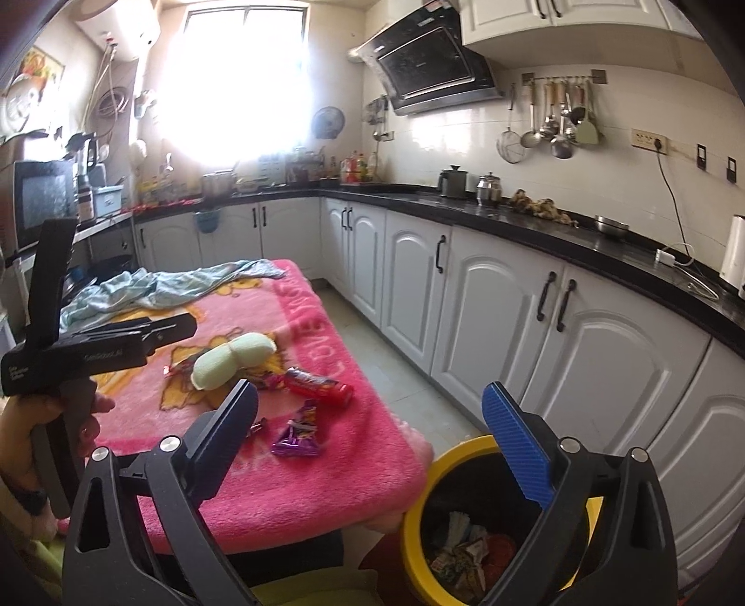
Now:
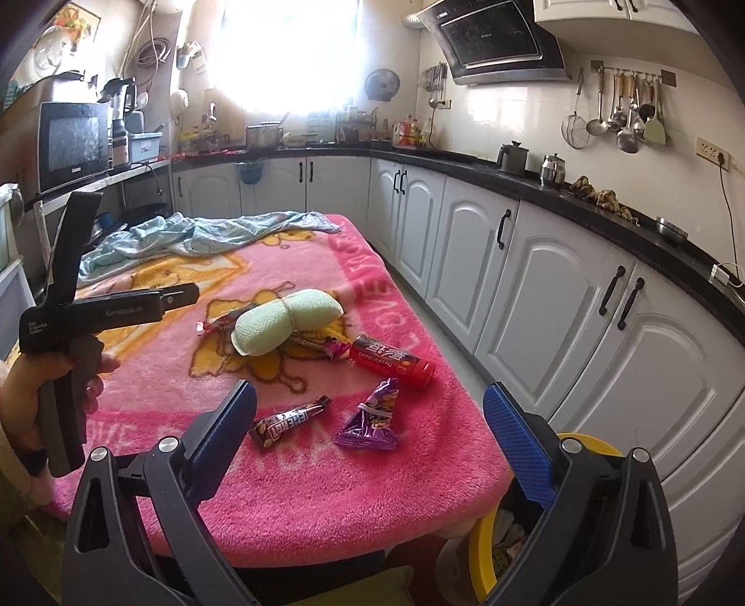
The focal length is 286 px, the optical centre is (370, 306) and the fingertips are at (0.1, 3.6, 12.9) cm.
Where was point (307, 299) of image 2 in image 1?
[246, 342]
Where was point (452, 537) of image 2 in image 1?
[387, 532]
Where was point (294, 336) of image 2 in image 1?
[239, 372]
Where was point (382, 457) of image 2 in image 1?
[308, 462]
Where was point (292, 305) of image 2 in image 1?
[235, 347]
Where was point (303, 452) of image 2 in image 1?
[248, 461]
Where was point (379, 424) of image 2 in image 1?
[304, 435]
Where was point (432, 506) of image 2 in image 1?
[349, 498]
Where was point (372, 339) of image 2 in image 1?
[302, 369]
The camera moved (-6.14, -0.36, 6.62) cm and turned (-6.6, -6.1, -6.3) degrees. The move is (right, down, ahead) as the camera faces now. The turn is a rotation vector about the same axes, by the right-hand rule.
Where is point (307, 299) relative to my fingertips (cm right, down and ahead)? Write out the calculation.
Same point in image 1: (246, 342)
Lens distortion: too large to triangulate
Depth ≈ 32.3 cm
Right of the camera = (x - centre x) · depth / focal length = (307 - 370) · 32.3 / 286 = -7.1 cm
Down from the camera = (y - centre y) · depth / focal length = (299 - 306) · 32.3 / 286 = -0.8 cm
Offset = (right, down, depth) - fingertips = (-7.1, -0.8, 32.3) - (0.1, 3.6, 12.9) = (-7.2, -4.4, 19.4) cm
Is that point where the fingertips would close? no
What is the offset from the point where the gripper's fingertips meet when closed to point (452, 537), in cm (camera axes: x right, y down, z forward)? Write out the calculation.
Same point in image 1: (387, 532)
Lens distortion: too large to triangulate
Depth ≈ 19.6 cm
Right of the camera ≈ 7.8 cm
Down from the camera ≈ 21.8 cm
Offset = (right, down, depth) - fingertips = (7.8, 21.8, 19.6) - (0.1, 3.6, 12.9) = (7.7, 18.2, 6.7) cm
Is that point where the fingertips would close? no
